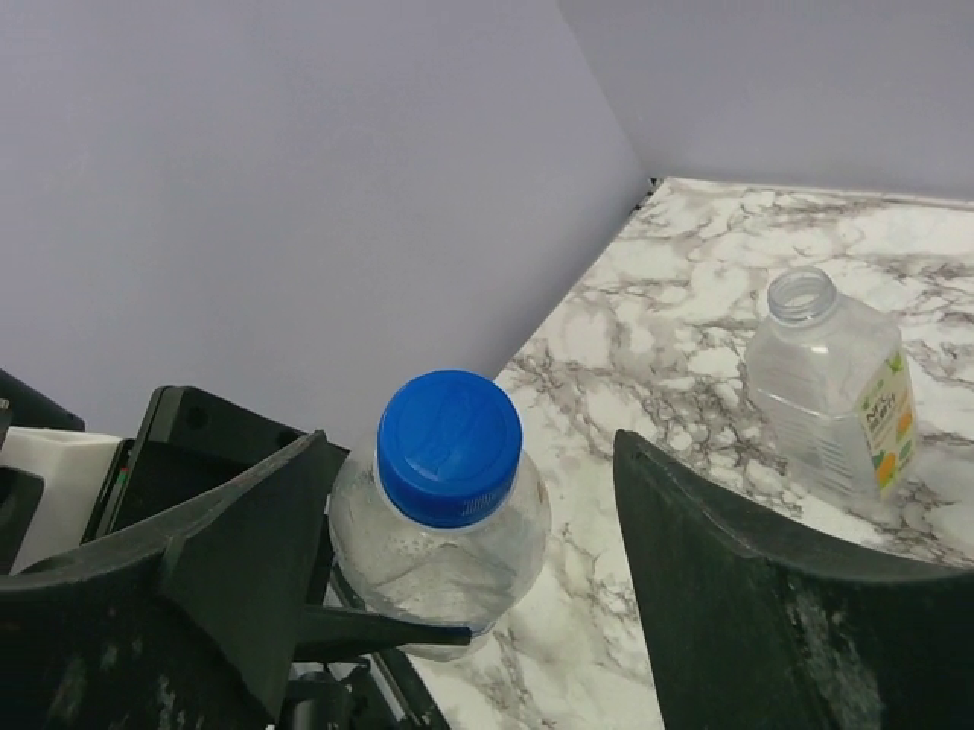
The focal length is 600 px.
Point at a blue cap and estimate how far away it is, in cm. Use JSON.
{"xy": [448, 455], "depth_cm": 12.1}
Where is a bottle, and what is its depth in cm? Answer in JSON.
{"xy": [830, 387], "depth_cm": 36.8}
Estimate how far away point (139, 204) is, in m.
0.570
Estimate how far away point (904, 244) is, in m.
0.595
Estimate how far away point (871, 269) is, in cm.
59.9
